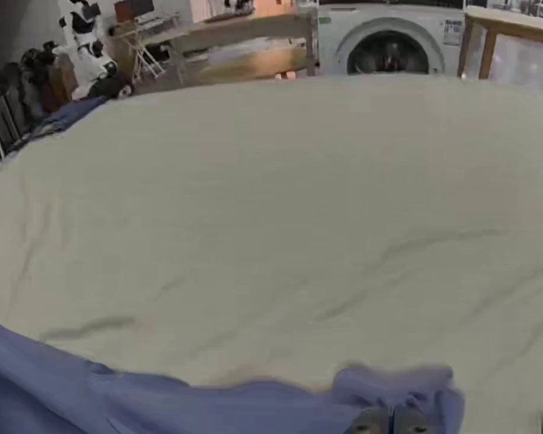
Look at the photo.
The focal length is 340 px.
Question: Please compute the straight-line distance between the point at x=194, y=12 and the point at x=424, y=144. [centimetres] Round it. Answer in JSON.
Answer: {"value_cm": 622}

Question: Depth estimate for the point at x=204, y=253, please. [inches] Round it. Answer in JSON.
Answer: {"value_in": 16}

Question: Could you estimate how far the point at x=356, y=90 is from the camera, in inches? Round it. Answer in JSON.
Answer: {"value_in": 32}

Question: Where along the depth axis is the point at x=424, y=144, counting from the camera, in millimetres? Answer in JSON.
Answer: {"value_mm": 531}

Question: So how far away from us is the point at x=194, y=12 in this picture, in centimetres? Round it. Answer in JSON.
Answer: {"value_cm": 538}

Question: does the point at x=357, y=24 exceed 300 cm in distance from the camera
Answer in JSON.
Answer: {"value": false}

